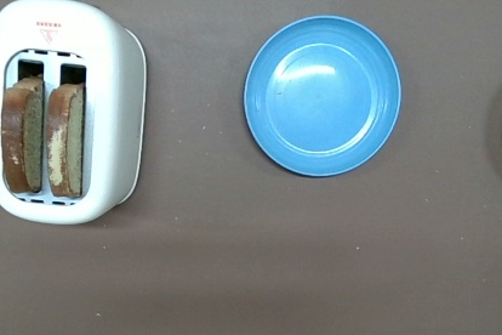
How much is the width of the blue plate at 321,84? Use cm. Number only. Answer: 19.8
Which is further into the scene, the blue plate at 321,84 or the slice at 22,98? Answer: blue plate
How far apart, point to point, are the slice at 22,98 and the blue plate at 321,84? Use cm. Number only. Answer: 36.8
